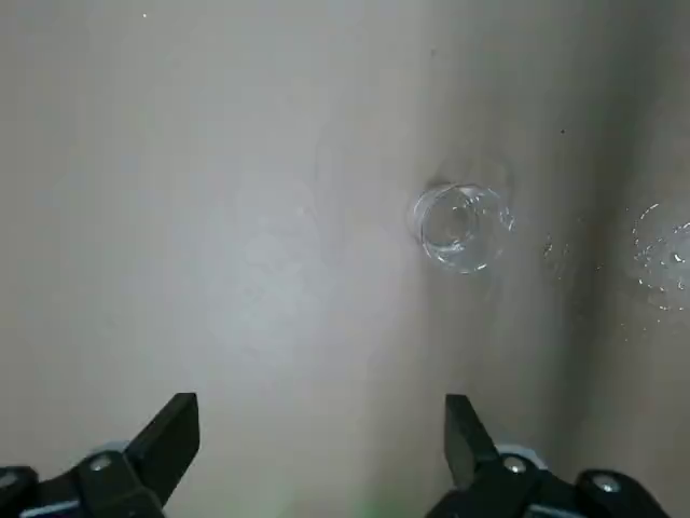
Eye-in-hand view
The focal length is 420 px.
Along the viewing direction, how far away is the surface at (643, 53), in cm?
49.7 cm

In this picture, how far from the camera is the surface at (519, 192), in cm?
53.8 cm

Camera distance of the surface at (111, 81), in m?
0.532 m

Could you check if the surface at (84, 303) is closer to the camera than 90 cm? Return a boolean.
true

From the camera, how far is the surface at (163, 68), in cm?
52.6 cm

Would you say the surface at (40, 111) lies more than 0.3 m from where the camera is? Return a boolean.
true

